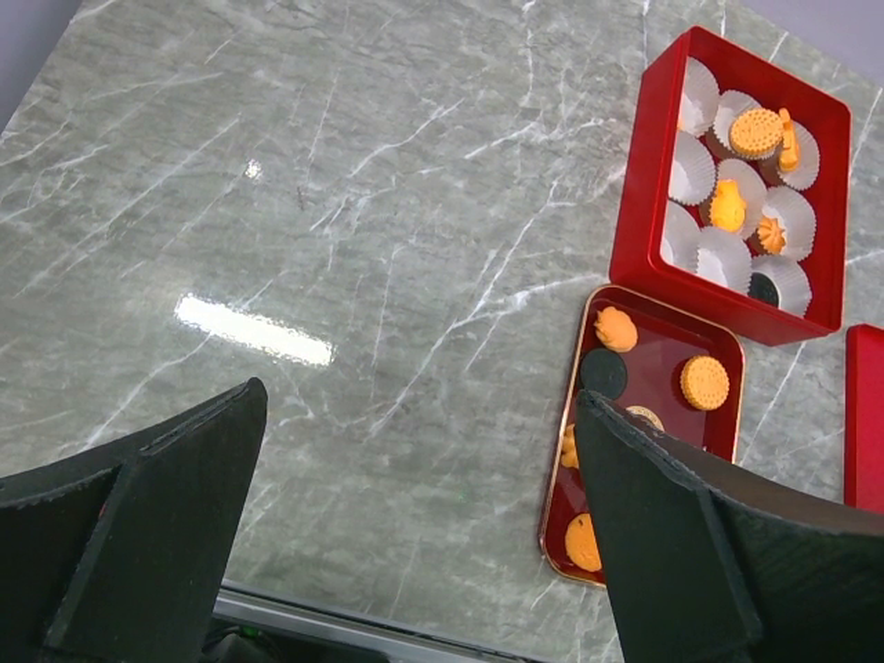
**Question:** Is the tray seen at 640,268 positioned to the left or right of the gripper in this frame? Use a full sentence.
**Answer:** To bring the tool in line with the tray seen at 640,268, nudge it right.

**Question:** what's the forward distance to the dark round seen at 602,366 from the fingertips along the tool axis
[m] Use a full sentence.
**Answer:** In the gripper's forward direction, the gap from the tips to the dark round seen at 602,366 measures 0.184 m.

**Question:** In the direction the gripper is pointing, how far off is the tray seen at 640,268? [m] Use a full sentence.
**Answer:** The forward distance from the fingertips along the gripper's pointing direction to the tray seen at 640,268 is 0.245 m.

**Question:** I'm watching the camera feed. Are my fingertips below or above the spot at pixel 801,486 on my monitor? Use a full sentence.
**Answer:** In the picture, the fingertips are above the spot at pixel 801,486.

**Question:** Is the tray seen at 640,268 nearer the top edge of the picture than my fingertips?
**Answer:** Yes.

